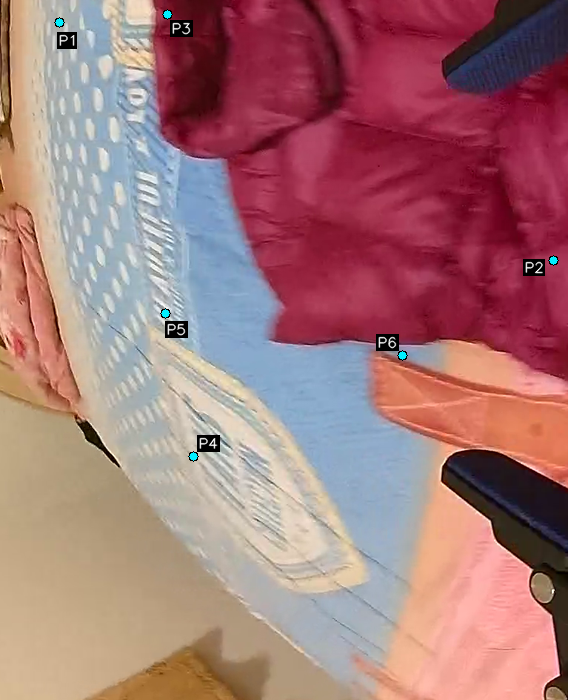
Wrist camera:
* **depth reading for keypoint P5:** 0.474 meters
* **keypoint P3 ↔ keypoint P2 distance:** 0.246 meters
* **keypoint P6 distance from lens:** 0.245 meters
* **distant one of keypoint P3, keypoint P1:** keypoint P1
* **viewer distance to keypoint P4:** 0.594 meters
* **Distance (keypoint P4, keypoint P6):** 0.419 meters
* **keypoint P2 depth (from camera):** 0.138 meters
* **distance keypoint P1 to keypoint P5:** 0.482 meters
